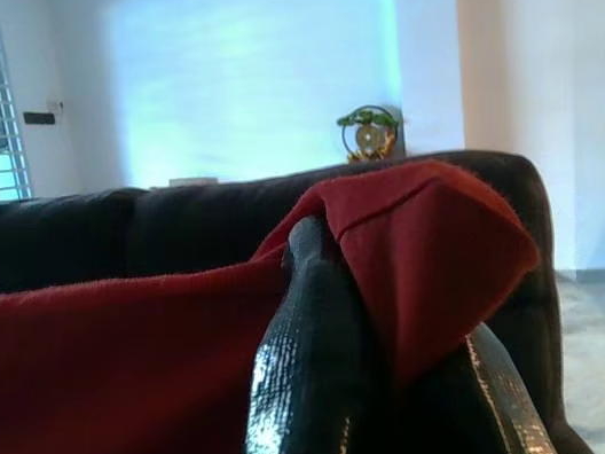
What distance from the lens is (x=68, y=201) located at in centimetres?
89.1

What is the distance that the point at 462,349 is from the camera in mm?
64

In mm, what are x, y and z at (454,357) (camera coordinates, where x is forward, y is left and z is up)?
(64, -21, -18)

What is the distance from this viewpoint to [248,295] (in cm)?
9.5

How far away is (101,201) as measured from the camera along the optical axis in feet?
2.856

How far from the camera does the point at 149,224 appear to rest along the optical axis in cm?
80.6

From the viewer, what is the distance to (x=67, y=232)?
847mm

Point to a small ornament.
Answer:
(368, 132)

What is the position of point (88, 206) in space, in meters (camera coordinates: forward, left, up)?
(0.862, 0.406, 0.038)

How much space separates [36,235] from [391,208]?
946 millimetres

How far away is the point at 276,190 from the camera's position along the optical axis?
2.413ft

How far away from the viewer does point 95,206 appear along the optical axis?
86.0cm
